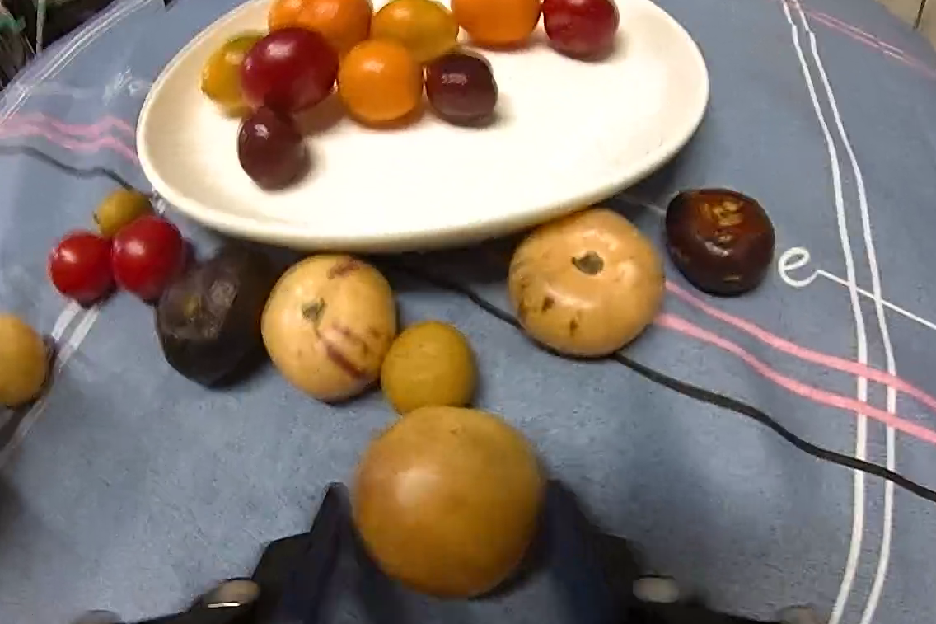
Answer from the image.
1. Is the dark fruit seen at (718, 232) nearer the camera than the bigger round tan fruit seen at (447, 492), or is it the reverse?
The bigger round tan fruit is nearer the lens.
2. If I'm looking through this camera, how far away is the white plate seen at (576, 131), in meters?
About 0.184 m.
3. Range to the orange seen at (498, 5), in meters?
It's 0.196 m away.
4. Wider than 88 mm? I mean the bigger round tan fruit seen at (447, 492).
No
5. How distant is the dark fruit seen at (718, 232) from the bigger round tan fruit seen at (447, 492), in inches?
About 4.8 in, straight-line.
